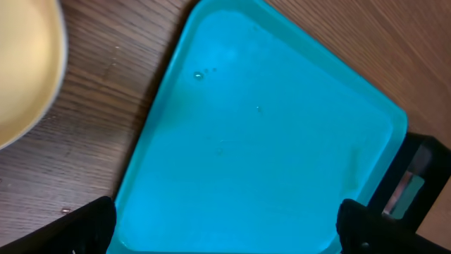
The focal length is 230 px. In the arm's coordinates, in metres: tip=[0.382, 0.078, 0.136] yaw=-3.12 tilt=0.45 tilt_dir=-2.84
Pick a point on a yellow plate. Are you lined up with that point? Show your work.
Yellow plate: at (20, 63)
Spot straight below the gripper: (162, 118)
Offset right in the picture ≈ -0.095 m
Offset up in the picture ≈ 0.052 m
Picture right, in the arm's axes = (cos(yaw), sin(yaw)) = (cos(-3.12), sin(-3.12)) = (-1.000, -0.022)
Picture up, in the arm's axes = (-sin(yaw), cos(yaw)) = (0.022, -1.000)
Move = offset right × picture right + offset up × picture up = -0.095 × (-1.000, -0.022) + 0.052 × (0.022, -1.000) = (0.096, -0.050) m
Target = tip + move = (0.382, 0.078) + (0.096, -0.050) = (0.478, 0.028) m
Length of the move = √(0.096² + (-0.050)²) = 0.108 m
Lined up (within 0.02 m)? 0.108 ≥ 0.02, so no
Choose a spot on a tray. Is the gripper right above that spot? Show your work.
Tray: at (268, 141)
Spot straight below the gripper: (162, 118)
Offset right in the picture ≈ 0.123 m
Offset up in the picture ≈ -0.045 m
Picture right, in the arm's axes = (cos(yaw), sin(yaw)) = (cos(-3.12), sin(-3.12)) = (-1.000, -0.022)
Picture up, in the arm's axes = (-sin(yaw), cos(yaw)) = (0.022, -1.000)
Move = offset right × picture right + offset up × picture up = 0.123 × (-1.000, -0.022) + (-0.045) × (0.022, -1.000) = (-0.124, 0.042) m
Target = tip + move = (0.382, 0.078) + (-0.124, 0.042) = (0.258, 0.120) m
Length of the move = √((-0.124)² + 0.042²) = 0.131 m
Lined up (within 0.02 m)? 0.131 ≥ 0.02, so no
